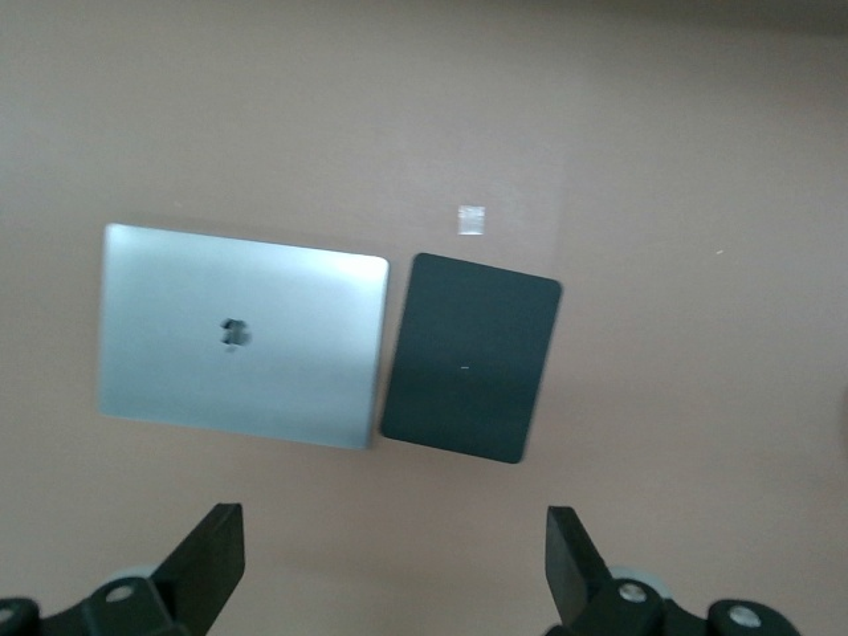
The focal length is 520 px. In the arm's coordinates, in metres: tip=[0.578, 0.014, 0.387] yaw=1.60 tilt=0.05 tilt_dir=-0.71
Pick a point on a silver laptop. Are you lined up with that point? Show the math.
Silver laptop: at (231, 334)
Where the gripper would land: (432, 335)
Gap right in the picture ≈ -0.215 m
Gap up in the picture ≈ 0.005 m
Picture right, in the arm's axes = (cos(yaw), sin(yaw)) = (cos(1.60), sin(1.60)) = (-0.029, 1.000)
Picture up, in the arm's axes = (-sin(yaw), cos(yaw)) = (-1.000, -0.029)
Move = gap right × picture right + gap up × picture up = -0.215 × (-0.029, 1.000) + 0.005 × (-1.000, -0.029) = (0.001, -0.215) m
Target = tip + move = (0.578, 0.014) + (0.001, -0.215) = (0.579, -0.201) m
Length of the move = √(0.001² + (-0.215)²) = 0.215 m
Lined up (within 0.02 m)? 0.215 ≥ 0.02, so no
